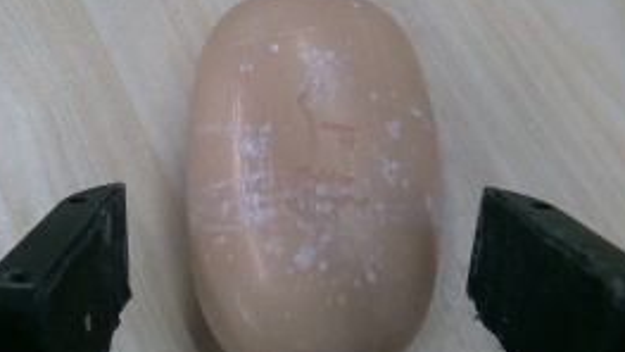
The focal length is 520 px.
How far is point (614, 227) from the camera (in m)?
0.139
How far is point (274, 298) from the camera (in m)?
0.106
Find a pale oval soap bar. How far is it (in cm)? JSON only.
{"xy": [314, 167], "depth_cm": 11.0}
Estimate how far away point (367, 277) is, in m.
0.107
